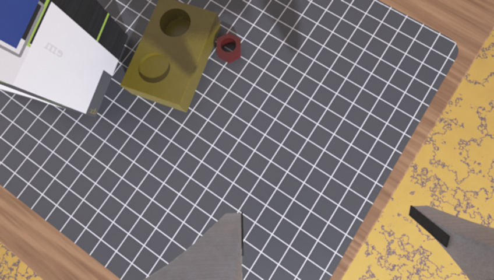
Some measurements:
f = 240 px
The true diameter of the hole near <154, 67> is 25 millimetres.
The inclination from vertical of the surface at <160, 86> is 90°.
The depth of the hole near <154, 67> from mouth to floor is 3 millimetres.
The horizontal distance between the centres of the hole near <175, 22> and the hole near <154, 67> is 40 millimetres.
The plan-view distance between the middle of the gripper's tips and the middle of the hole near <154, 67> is 148 millimetres.
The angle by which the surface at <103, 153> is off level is 0°.
